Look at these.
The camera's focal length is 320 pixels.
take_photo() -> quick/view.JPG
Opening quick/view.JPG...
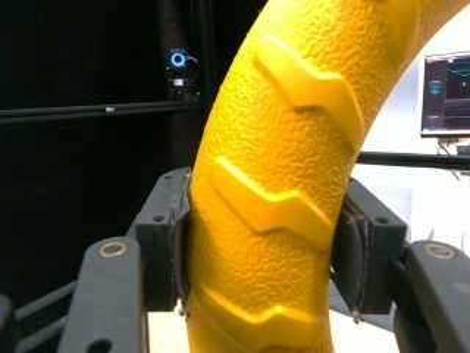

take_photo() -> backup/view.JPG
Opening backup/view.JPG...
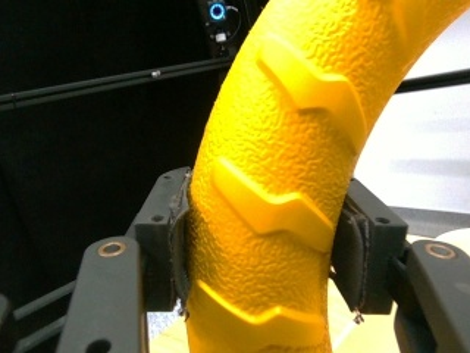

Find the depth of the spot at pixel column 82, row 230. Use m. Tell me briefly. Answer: Looks like 1.106 m.
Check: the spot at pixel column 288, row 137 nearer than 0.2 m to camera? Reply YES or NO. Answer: YES
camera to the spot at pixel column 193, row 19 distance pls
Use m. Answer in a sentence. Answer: I'd say 1.289 m.
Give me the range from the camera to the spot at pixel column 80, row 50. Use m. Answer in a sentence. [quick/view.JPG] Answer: It's 1.151 m away.
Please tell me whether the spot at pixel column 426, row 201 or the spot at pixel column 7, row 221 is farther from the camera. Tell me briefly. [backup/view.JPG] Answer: The spot at pixel column 426, row 201.
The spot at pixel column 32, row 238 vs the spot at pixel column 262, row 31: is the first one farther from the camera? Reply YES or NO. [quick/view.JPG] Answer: YES
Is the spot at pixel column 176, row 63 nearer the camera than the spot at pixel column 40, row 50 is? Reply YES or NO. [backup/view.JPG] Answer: NO
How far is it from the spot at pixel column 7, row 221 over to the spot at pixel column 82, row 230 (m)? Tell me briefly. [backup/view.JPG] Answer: ~0.225 m
